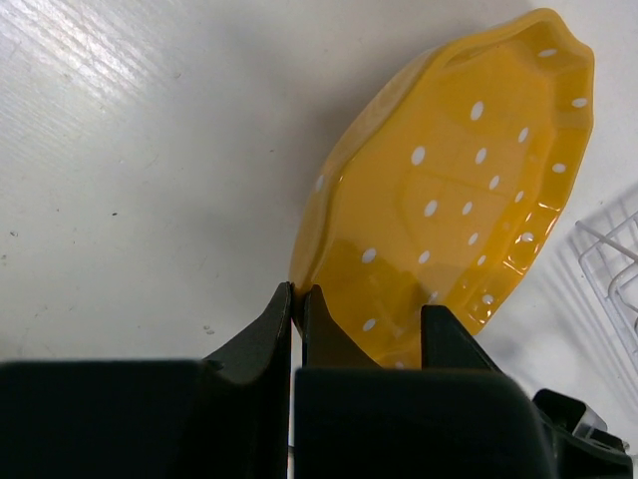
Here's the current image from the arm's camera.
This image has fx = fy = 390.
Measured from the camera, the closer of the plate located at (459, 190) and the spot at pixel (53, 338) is the plate located at (459, 190).
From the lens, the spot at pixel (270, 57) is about 6.7 in away.
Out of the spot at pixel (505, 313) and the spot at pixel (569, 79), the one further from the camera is the spot at pixel (505, 313).
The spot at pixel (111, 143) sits 6.9 in from the camera.
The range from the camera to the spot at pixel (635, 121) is 9.2 in.
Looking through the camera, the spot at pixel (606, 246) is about 11.5 in away.
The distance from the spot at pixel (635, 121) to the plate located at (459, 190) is 5.3 in.
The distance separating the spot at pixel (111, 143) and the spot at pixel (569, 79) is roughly 8.6 in.
